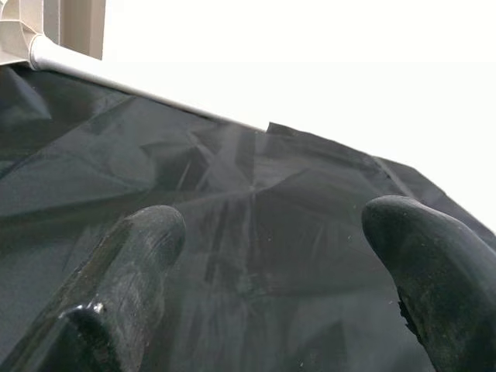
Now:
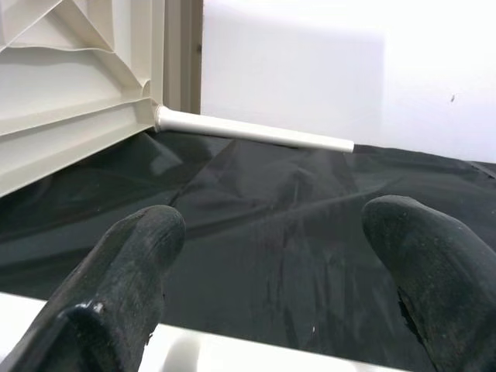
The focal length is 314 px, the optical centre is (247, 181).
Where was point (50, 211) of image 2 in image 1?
out of view
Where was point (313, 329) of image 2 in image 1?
out of view
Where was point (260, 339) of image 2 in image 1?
out of view
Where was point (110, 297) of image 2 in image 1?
on the gripper
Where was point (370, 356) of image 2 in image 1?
out of view
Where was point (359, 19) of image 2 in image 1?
out of view
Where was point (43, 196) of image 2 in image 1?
out of view
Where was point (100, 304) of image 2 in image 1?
on the gripper
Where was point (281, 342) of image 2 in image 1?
out of view
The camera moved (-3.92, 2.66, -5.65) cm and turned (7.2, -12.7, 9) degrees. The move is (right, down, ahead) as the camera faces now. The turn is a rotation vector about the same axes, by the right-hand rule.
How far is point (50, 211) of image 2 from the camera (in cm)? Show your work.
Match in image 1: out of view, so can't triangulate
Depth by eye ≈ 32.6 cm
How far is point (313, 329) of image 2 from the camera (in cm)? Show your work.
Match in image 1: out of view, so can't triangulate
Depth by eye ≈ 20.4 cm
